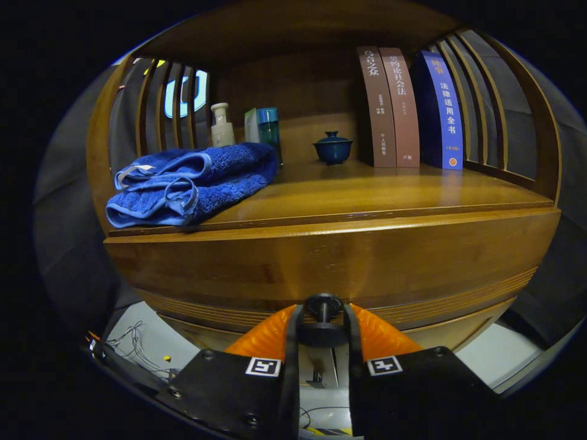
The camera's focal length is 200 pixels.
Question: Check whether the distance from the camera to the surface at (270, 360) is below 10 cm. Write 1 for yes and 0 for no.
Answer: 1

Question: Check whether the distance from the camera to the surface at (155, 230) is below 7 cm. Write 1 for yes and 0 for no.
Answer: 0

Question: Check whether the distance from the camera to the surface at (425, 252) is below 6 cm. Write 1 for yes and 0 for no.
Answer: 0

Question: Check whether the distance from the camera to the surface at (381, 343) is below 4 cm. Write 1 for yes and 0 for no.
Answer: 0

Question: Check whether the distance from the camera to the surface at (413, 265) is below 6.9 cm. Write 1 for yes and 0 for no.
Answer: 0

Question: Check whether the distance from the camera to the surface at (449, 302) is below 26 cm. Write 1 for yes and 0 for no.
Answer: 1

